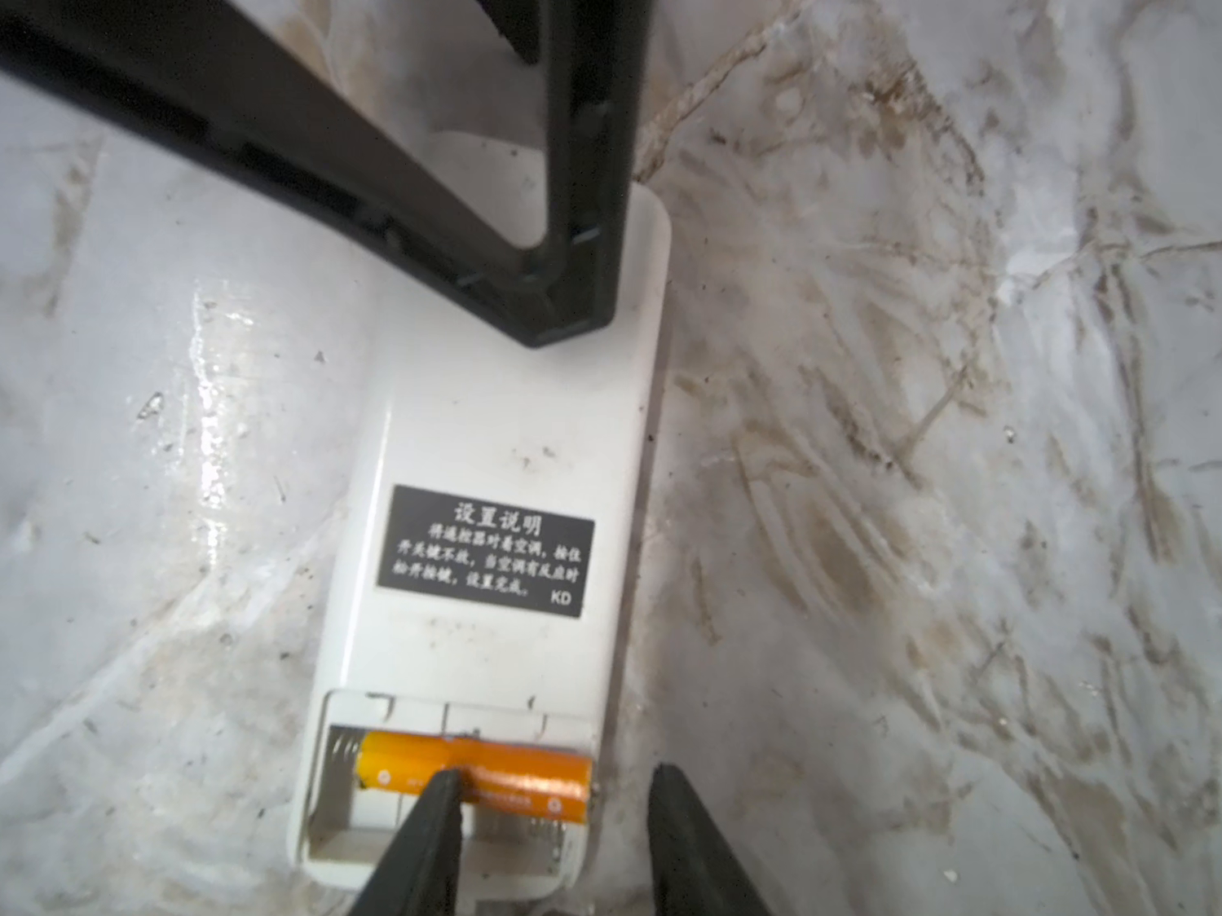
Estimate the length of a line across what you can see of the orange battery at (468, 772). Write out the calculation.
Real size ≈ 4.1 cm
Edge pixels: (357, 756), (590, 790)
Apparent size = √((590 − 357)² + (790 − 756)²) = 235 px
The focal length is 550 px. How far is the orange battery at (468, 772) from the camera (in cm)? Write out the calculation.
Distance = focal length × real size / apparent size = 550 × 4.1 / 235 = 9.6 cm
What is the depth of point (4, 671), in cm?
10.1
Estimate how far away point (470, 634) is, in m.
0.098
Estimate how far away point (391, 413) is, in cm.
10.0
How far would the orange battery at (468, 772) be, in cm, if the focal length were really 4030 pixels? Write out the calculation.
Distance = focal length × real size / apparent size = 4030 × 4.1 / 235 = 70.3 cm
